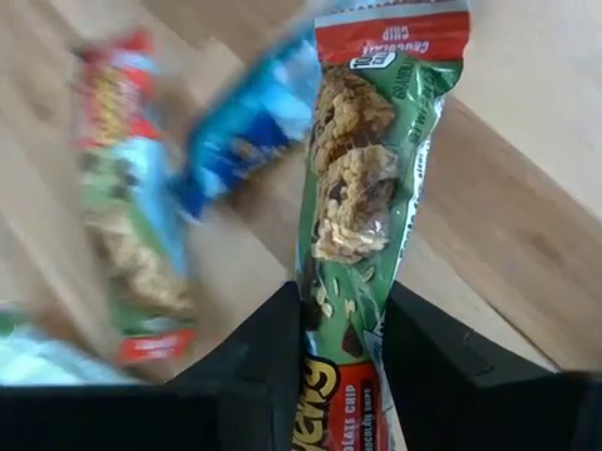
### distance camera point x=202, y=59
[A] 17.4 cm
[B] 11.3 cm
A

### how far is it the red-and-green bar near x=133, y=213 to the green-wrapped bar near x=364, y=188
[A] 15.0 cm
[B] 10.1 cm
B

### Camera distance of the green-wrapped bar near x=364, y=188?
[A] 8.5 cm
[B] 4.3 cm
A

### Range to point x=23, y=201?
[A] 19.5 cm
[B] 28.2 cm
A

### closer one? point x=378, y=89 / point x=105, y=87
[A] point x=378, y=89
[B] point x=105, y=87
A

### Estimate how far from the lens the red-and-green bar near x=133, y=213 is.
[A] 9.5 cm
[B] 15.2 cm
B

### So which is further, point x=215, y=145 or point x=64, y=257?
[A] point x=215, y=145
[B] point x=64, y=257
B

